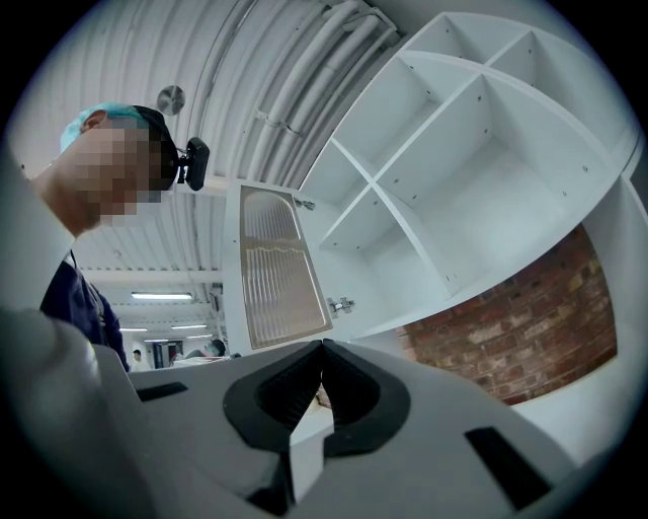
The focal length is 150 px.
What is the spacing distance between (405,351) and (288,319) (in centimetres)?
53.0

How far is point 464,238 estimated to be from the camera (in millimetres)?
355

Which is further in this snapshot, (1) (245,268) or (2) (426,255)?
(1) (245,268)

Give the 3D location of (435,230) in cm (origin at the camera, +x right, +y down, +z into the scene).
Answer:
(35.6, -10.5, 42.1)

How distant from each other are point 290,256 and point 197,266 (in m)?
2.846

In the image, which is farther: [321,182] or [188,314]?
[188,314]

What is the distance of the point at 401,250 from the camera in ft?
1.694

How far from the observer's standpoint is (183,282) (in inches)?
86.90

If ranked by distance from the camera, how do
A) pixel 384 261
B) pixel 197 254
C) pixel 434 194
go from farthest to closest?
pixel 197 254 > pixel 384 261 > pixel 434 194

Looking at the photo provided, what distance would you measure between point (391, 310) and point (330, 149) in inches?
25.89

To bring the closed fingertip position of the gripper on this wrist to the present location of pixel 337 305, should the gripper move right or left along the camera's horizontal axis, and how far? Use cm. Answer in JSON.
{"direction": "right", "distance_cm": 4.6}

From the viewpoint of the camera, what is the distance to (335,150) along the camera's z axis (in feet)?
1.709

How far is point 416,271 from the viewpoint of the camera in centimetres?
47.2

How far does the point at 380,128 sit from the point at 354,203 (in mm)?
405

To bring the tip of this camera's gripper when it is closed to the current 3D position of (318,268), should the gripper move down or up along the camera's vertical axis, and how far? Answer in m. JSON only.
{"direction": "up", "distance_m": 0.038}

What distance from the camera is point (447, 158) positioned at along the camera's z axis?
309 millimetres

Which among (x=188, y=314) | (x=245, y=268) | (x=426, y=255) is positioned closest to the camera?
(x=426, y=255)

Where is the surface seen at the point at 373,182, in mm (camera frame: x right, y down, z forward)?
(120, -197, 342)

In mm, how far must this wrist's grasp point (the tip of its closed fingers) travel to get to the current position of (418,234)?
302

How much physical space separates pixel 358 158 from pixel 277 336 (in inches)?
22.86

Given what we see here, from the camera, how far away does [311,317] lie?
380 millimetres

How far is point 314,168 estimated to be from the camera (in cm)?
56.7

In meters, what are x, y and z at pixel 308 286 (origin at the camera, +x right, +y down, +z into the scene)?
(-0.045, 0.065, 0.425)

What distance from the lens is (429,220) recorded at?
17.13 inches

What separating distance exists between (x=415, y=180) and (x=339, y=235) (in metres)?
0.286

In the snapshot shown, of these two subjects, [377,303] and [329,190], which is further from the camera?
[329,190]

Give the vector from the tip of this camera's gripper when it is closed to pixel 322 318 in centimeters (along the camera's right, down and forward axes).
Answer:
(0.2, 9.4, 28.6)
